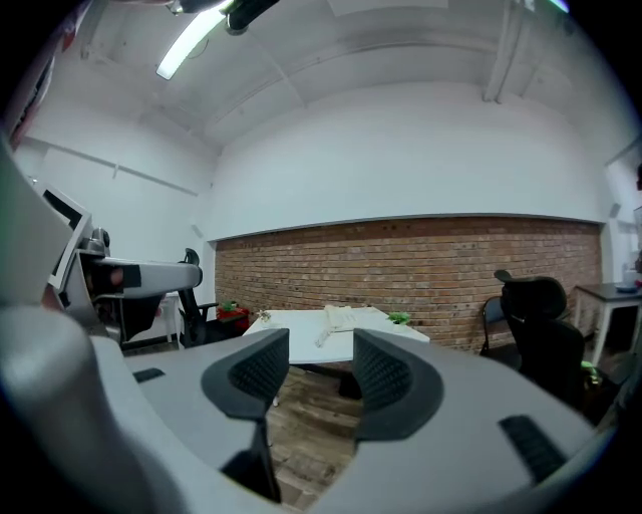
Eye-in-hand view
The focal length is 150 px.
Comparing the spot at pixel column 286, row 136 and the spot at pixel column 215, row 211, the more distant object is the spot at pixel column 215, row 211.
Looking through the camera, the spot at pixel column 430, row 292 is about 98 cm away.
Of the two, the spot at pixel column 327, row 392 and the spot at pixel column 273, row 389, the farther is the spot at pixel column 327, row 392.
Depth comparison of the spot at pixel column 202, row 214 and the spot at pixel column 423, row 147: the farther is the spot at pixel column 202, row 214.
